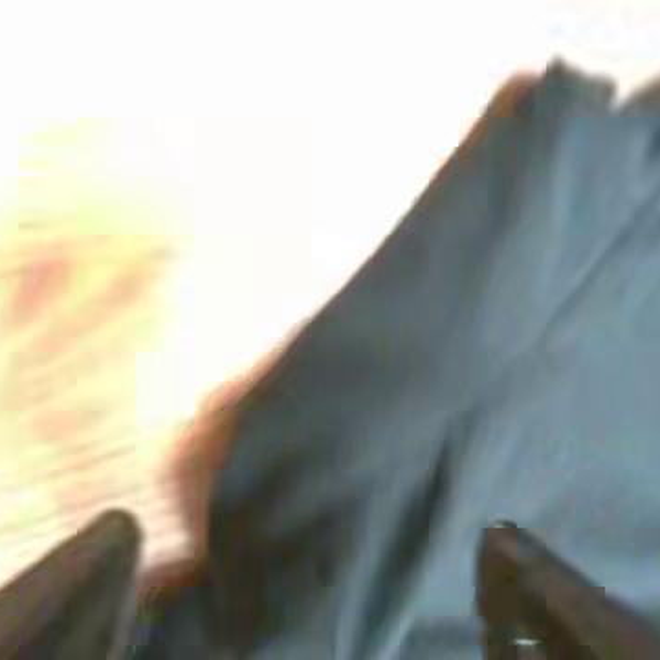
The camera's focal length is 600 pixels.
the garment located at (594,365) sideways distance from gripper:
right by 8.8 cm
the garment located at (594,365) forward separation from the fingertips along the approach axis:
9.1 cm
